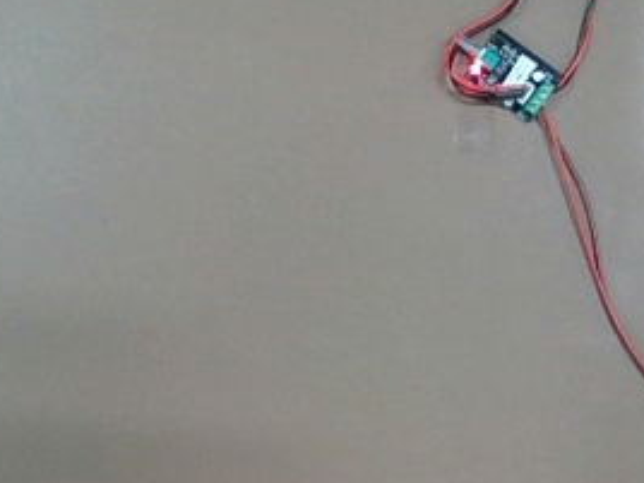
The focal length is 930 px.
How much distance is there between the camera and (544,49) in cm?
57.1

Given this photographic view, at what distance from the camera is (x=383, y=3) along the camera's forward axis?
57.8cm

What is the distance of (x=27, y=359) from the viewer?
0.600 metres

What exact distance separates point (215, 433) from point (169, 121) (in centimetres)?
19.7

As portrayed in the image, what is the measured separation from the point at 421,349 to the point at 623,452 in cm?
14.6

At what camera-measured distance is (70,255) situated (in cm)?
59.6

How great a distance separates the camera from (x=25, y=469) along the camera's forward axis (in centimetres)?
60.2

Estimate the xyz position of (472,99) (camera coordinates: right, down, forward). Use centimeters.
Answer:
(9.3, -8.6, 57.5)

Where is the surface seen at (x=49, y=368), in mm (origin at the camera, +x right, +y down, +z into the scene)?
(-172, 82, 599)

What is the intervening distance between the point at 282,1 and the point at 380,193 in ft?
0.427

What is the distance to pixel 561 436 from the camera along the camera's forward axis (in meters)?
0.577

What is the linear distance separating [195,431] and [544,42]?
32.5 centimetres

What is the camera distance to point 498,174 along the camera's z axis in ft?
1.888

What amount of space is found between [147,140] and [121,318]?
112 mm

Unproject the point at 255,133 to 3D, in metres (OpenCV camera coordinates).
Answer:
(-0.039, -0.065, 0.586)

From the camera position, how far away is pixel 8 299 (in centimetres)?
60.0

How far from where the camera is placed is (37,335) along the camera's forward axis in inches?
23.58

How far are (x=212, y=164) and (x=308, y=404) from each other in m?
0.161
